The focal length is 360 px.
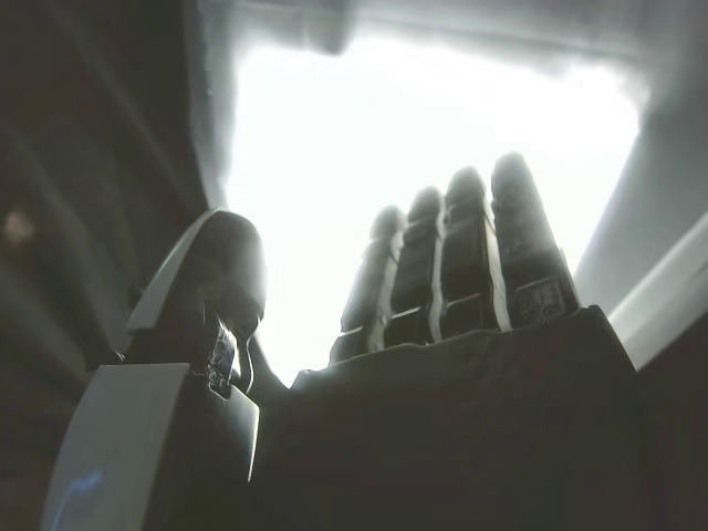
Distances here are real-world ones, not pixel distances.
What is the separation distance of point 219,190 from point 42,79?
242mm

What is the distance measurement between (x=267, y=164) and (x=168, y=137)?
0.160 metres

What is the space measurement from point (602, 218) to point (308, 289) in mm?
411

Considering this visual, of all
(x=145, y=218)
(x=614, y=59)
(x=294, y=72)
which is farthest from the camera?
(x=145, y=218)

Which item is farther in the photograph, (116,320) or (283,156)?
(116,320)

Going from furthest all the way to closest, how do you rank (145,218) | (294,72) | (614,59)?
(145,218) > (294,72) > (614,59)

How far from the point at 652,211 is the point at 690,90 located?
0.291 ft

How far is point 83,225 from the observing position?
0.555 m

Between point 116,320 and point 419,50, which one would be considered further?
point 116,320

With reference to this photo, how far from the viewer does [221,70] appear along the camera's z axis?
1.456 ft

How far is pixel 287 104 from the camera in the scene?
427 millimetres

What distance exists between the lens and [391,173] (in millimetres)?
406

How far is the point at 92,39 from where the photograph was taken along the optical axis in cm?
43.4

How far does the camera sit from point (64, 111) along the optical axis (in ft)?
1.538

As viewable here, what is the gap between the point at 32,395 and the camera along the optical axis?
626 mm

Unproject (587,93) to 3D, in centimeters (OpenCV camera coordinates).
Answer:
(15.9, -14.4, 27.6)

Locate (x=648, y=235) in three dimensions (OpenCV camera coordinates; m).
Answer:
(0.223, -0.039, 0.299)

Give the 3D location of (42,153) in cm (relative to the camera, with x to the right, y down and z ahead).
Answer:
(-45.9, -17.7, 48.6)

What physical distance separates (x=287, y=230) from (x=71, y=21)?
13.77 inches

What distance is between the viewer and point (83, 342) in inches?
25.43

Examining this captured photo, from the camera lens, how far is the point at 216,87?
1.512ft

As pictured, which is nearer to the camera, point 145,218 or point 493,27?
point 493,27

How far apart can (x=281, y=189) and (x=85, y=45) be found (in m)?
0.287
